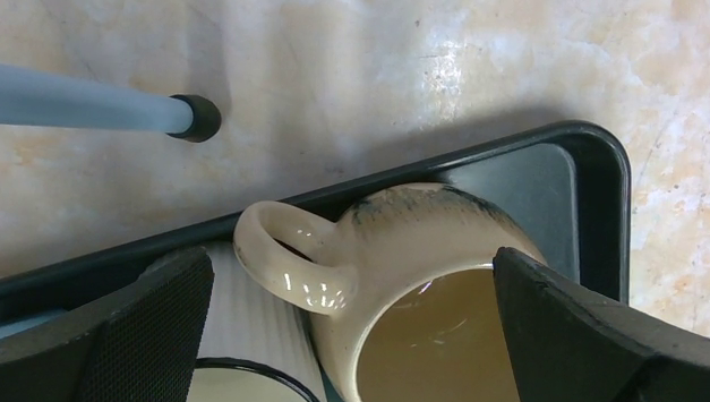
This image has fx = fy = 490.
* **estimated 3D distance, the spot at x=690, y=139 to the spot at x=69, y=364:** 314 millimeters
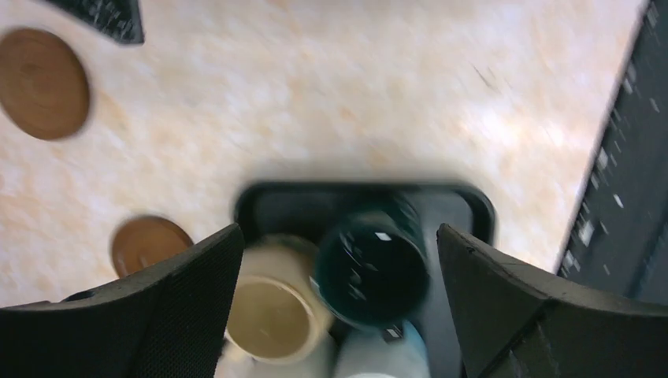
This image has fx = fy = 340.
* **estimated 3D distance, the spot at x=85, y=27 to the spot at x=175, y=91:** 105 millimeters
